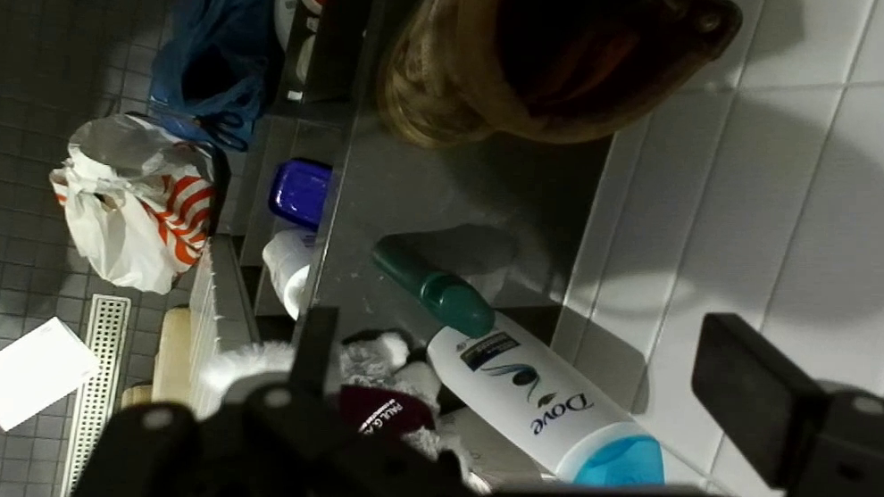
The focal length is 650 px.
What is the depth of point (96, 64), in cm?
120.6
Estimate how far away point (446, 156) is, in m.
0.479
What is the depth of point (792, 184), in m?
0.358
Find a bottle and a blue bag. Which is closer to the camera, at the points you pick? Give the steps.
Bottle: at (504, 372), depth ≈ 42.6 cm
Blue bag: at (206, 36), depth ≈ 101.4 cm
Depths: 42.6 < 101.4
Answer: bottle
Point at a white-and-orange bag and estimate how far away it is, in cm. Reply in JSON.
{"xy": [135, 189], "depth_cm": 101.2}
